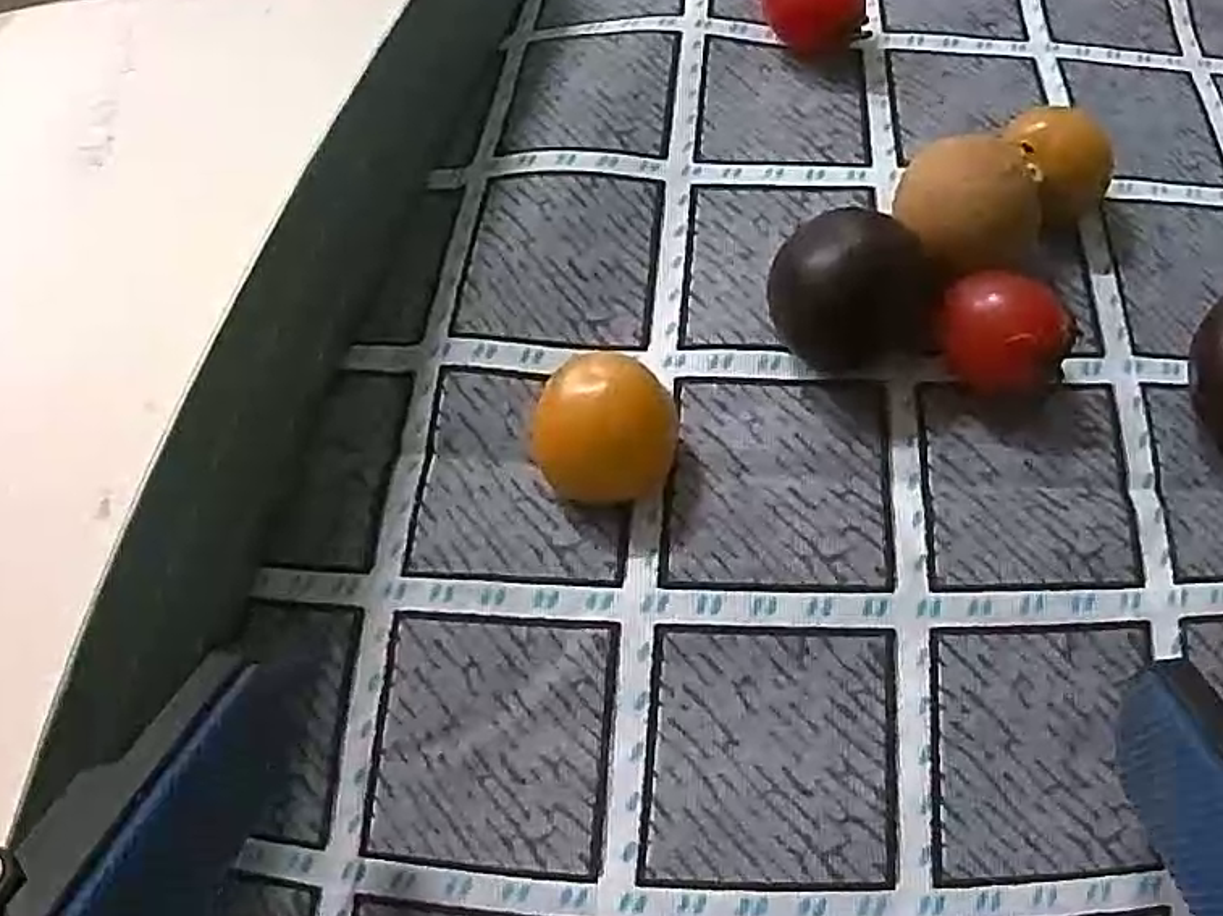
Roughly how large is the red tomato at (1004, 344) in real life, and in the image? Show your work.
Real size ~ 1.8 cm
Endpoints: (1004, 272), (1004, 391)
Apparent size = 391 - 272 = 119 px
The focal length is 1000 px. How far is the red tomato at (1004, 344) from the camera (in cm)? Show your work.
Depth = focal length * real size / apparent size = 1000 * 1.8 / 119 = 15.1 cm
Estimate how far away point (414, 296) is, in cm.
17.3
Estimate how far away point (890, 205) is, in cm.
18.0
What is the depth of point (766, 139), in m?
0.19
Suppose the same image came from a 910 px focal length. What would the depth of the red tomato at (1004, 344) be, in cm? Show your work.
Depth = focal length * real size / apparent size = 910 * 1.8 / 119 = 13.8 cm
